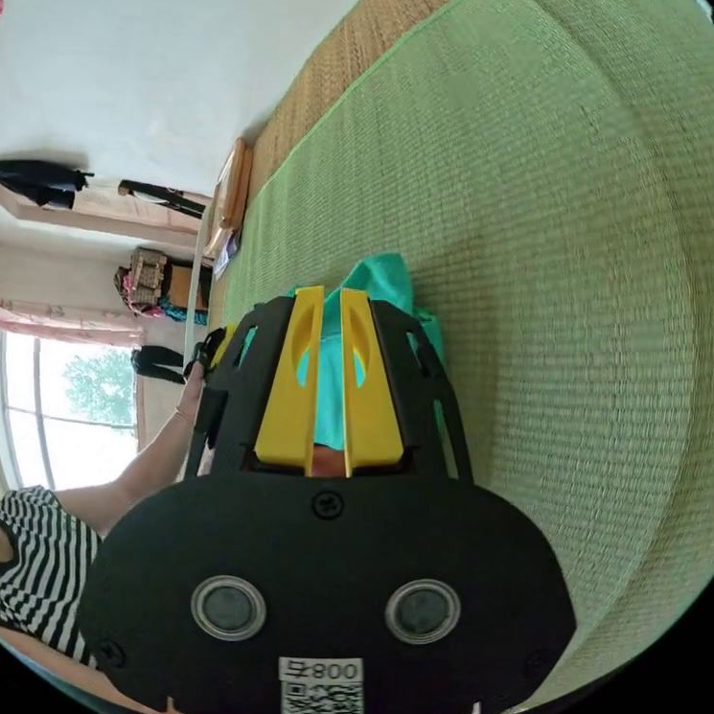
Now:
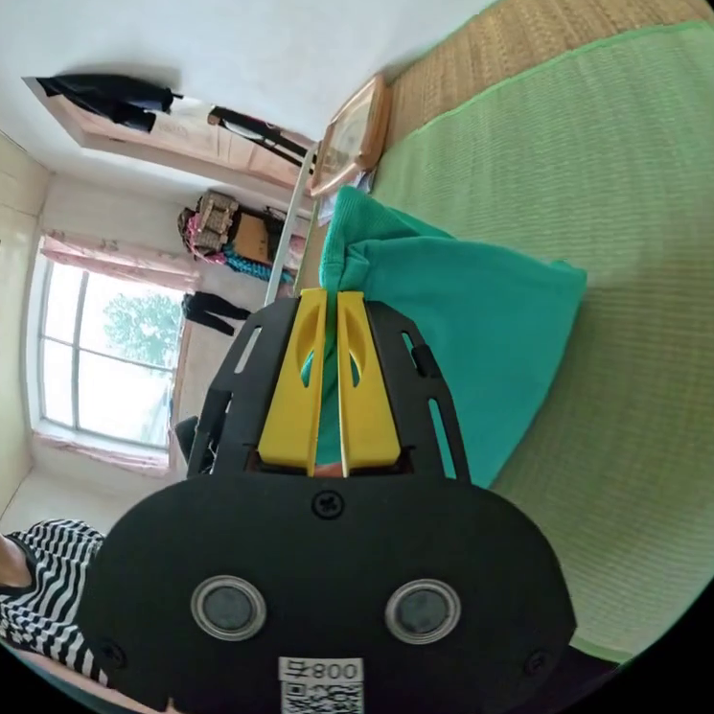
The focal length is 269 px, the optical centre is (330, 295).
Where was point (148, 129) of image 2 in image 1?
[69, 206]
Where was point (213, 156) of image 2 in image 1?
[135, 217]
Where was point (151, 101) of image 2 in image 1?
[66, 183]
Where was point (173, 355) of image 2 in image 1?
[134, 411]
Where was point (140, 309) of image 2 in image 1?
[99, 369]
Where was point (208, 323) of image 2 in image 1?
[159, 375]
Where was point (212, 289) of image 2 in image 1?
[157, 342]
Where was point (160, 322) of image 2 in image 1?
[121, 380]
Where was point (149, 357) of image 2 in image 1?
[116, 417]
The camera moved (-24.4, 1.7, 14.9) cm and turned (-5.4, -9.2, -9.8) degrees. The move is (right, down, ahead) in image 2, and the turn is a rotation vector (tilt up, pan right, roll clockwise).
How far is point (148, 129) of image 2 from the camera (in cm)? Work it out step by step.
Match in image 1: (69, 206)
Lens distortion: too large to triangulate
Estimated depth ~ 105.2 cm
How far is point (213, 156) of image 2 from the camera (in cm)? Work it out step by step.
Match in image 1: (135, 217)
Lens distortion: too large to triangulate
Estimated depth ~ 179.7 cm
